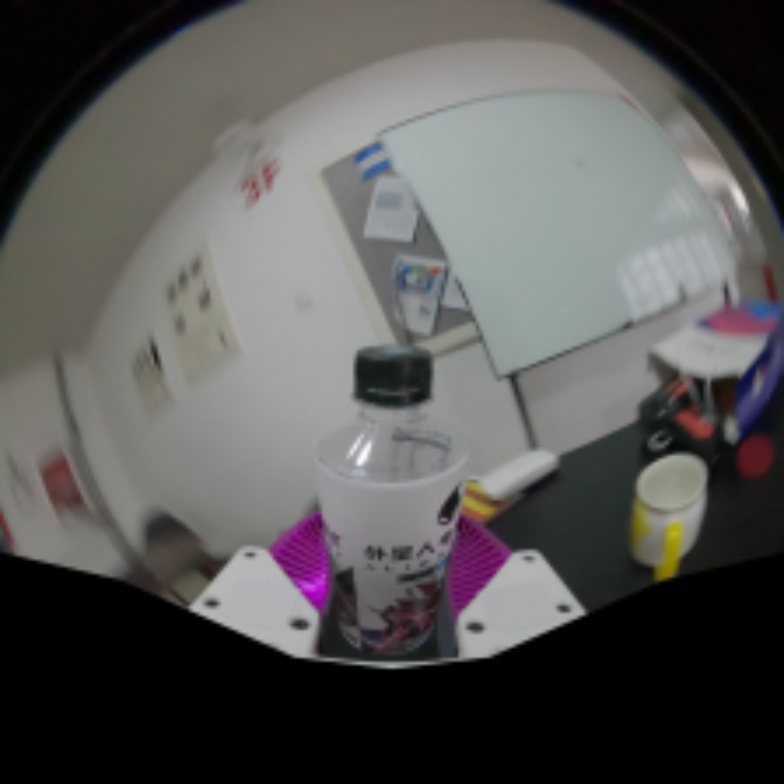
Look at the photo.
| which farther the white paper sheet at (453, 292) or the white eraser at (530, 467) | white paper sheet |
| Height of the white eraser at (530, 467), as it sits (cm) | 3 |
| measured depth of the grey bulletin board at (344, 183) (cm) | 112 |
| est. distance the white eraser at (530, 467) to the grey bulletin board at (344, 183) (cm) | 132 |
